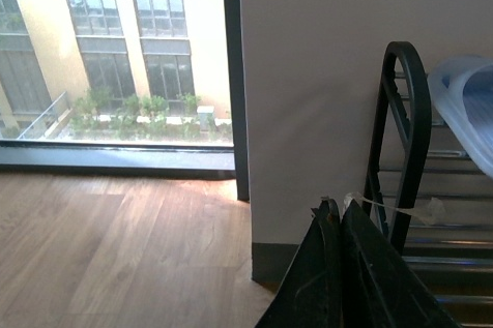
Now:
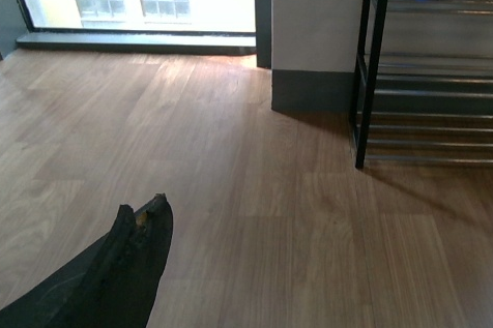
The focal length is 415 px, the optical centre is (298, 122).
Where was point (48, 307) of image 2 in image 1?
on the gripper
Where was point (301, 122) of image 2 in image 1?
hidden
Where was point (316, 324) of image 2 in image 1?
out of view
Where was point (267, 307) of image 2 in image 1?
out of view
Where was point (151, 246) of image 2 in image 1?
on the gripper
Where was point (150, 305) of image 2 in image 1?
on the gripper
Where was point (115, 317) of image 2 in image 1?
on the gripper
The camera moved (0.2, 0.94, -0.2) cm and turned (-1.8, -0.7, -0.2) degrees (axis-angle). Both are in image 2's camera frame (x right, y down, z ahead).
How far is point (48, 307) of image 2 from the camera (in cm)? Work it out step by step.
Match in image 1: it moves with the camera, so can't triangulate
Depth by eye ≈ 6.3 cm
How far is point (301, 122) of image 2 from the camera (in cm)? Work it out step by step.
Match in image 1: hidden, so can't triangulate
Depth by eye ≈ 102.1 cm
